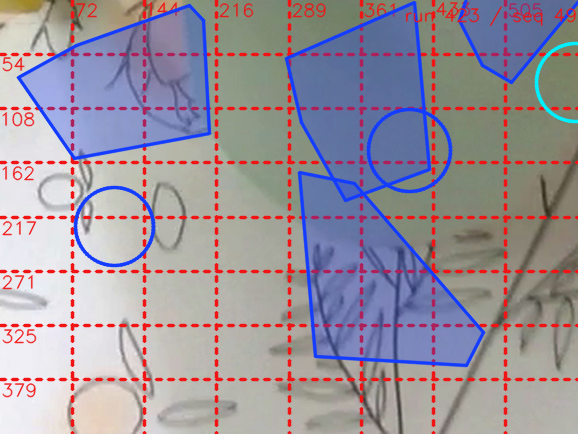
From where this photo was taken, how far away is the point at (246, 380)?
Depth: 3.6 inches.
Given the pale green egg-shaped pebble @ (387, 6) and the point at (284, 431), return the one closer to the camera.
That would be the pale green egg-shaped pebble @ (387, 6).
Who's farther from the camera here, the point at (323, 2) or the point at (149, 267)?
The point at (149, 267), it's more distant.
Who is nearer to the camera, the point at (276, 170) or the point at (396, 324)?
The point at (276, 170) is the nearer one.
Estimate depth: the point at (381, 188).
Somewhere near 2.7 inches.
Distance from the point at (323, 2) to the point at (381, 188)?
Around 0.7 inches.
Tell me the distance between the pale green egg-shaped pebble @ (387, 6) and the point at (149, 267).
I'd say 1.8 inches.
